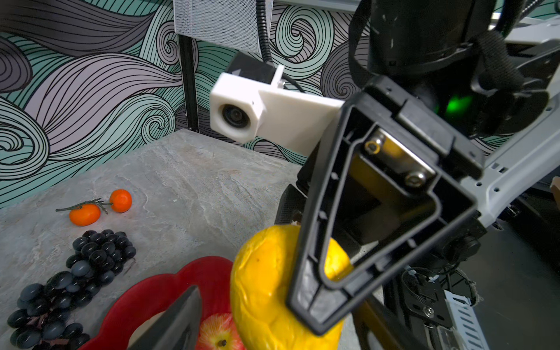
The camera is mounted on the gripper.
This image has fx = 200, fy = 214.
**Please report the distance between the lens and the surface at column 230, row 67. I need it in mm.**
124

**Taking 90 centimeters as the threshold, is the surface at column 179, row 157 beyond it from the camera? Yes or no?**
no

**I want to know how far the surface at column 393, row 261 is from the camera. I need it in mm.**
71

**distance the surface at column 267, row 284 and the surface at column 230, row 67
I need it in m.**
0.117

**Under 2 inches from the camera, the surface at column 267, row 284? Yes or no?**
no

